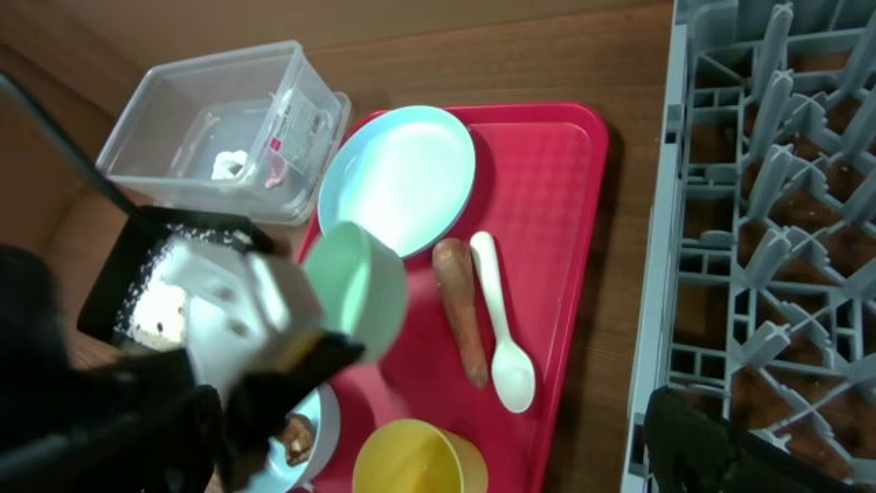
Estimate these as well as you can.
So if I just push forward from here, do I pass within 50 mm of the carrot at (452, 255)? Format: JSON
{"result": false}

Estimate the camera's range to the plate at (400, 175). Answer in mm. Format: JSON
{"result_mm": 482}

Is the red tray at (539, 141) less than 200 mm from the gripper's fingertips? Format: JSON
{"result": false}

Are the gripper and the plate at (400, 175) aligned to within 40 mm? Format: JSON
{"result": false}

